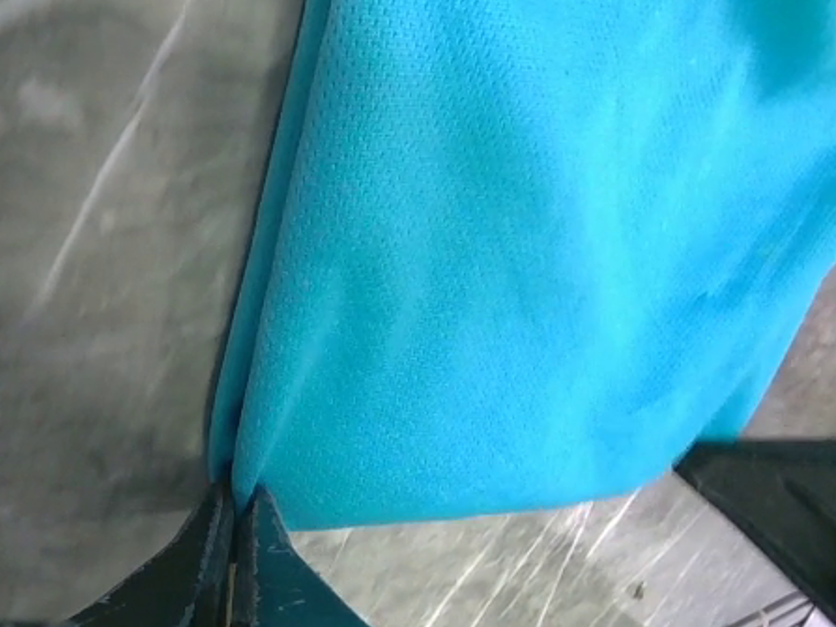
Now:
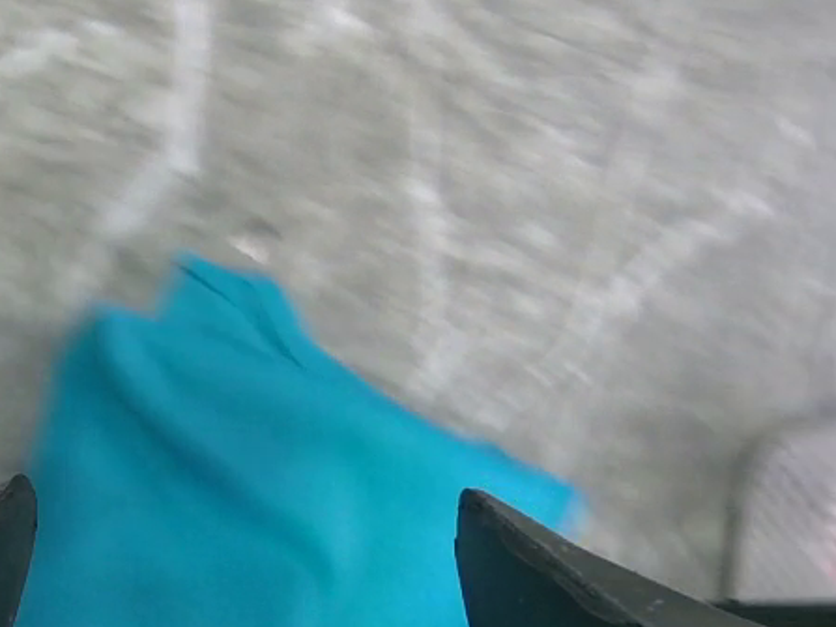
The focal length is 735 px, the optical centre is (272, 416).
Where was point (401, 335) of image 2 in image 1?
out of view
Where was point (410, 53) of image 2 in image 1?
out of view
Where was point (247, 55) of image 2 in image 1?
out of view
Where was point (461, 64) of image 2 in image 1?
out of view
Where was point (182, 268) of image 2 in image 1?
out of view
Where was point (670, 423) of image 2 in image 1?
out of view
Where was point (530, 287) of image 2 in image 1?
out of view
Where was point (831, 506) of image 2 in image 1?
out of view
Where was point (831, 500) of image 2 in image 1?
out of view
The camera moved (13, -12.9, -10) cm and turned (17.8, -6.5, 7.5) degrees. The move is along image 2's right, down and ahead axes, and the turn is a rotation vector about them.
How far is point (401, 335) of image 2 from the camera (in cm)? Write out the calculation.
In image 1: out of view, so can't triangulate
Estimated depth ≈ 31.5 cm
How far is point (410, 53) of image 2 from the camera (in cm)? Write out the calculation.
In image 1: out of view, so can't triangulate
Estimated depth ≈ 30.0 cm
